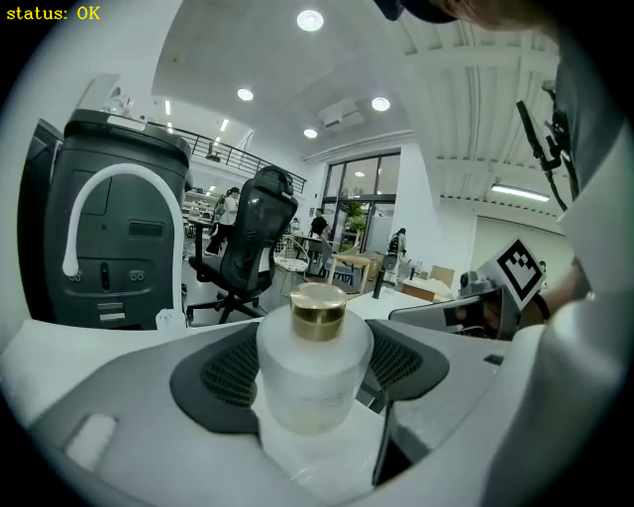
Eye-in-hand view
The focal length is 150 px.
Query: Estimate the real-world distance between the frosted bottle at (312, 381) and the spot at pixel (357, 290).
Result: That's roughly 1.19 metres.
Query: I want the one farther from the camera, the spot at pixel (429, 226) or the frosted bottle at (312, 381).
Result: The spot at pixel (429, 226) is farther.
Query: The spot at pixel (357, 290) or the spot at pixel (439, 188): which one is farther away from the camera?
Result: The spot at pixel (439, 188) is farther.
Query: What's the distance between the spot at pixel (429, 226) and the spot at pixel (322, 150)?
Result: Around 5.34 metres.
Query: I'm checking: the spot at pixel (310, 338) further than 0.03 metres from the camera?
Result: Yes
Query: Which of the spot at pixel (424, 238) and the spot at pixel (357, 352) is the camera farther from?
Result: The spot at pixel (424, 238) is more distant.
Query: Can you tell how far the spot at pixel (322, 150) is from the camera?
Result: About 5.94 metres.
